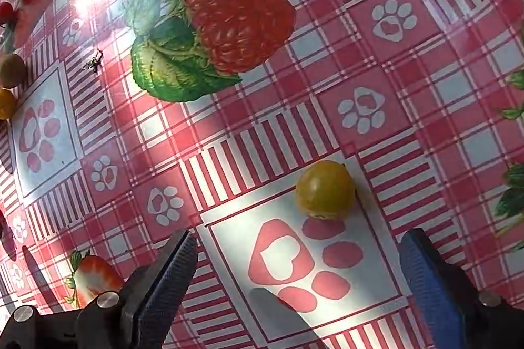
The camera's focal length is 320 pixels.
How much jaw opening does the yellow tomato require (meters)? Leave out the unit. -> 0.022
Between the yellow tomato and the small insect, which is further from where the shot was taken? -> small insect
